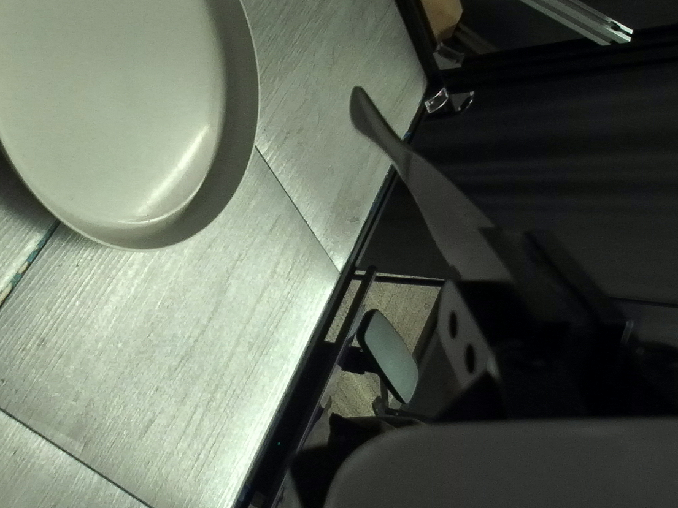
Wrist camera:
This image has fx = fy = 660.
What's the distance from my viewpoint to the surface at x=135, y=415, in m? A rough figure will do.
That's 0.49 m.
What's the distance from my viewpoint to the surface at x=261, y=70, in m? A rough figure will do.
That's 0.61 m.
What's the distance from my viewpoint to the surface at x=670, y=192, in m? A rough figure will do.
That's 1.52 m.
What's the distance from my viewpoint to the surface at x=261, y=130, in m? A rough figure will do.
That's 0.61 m.
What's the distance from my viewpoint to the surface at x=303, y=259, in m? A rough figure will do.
That's 0.67 m.
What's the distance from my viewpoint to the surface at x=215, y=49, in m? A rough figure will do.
That's 0.55 m.
